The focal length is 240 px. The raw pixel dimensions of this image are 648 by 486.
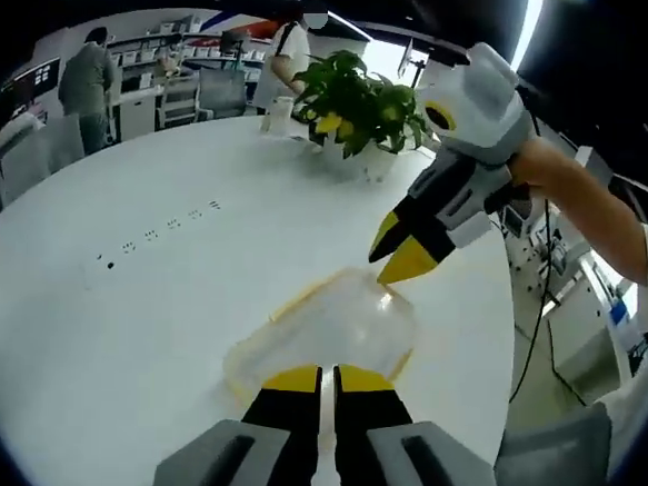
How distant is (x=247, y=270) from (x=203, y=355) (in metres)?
0.130

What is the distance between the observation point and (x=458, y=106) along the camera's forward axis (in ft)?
0.353

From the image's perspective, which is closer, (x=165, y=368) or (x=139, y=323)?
(x=165, y=368)

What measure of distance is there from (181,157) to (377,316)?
593 millimetres

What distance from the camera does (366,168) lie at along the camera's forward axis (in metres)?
0.601

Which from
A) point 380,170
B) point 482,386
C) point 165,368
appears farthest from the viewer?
point 380,170

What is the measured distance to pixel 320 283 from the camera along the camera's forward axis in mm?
320

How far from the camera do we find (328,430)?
0.174 metres

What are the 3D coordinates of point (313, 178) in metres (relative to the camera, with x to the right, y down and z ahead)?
(-0.025, -0.158, 0.562)

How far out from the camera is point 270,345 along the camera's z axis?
0.769ft

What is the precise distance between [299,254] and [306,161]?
0.374 meters

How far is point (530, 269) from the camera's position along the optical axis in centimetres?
223.3

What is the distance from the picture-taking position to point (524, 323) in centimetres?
146.4

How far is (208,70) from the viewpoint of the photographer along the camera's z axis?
1420 mm

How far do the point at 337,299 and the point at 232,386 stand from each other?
0.173m

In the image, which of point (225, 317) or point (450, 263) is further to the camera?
point (450, 263)

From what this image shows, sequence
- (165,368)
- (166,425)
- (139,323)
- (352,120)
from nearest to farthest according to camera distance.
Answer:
(166,425), (165,368), (139,323), (352,120)

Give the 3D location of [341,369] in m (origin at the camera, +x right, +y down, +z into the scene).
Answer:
(0.008, 0.061, 0.101)

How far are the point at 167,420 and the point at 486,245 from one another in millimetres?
784

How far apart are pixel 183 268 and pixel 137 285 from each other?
7.3 centimetres

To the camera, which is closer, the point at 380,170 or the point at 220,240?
the point at 220,240

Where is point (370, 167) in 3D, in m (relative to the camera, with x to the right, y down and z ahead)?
(0.123, -0.202, 0.597)

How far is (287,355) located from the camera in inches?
9.08
